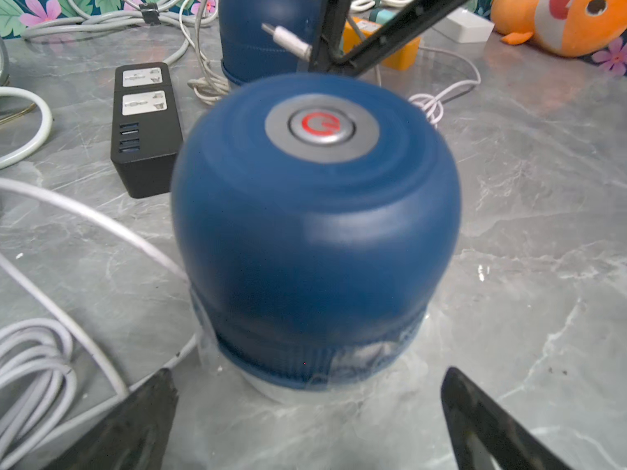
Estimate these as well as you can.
Operator: Considering only straight-line distance, is the round grey button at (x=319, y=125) more than 10 cm from the gripper's fingertips? (yes/no)
Robot: No.
Operator: If the round grey button were picked up and set down at the black power strip, which way would it have moved across the image: left or right?
Robot: Left.
Operator: Which way in the image should the gripper move, vertically, to close in on the black power strip? Reply with up or down.
Robot: Up.
Operator: The black power strip is the target. Does the round grey button need to go farther from the camera or closer to it to reach it? Answer with one word.
Robot: Farther.
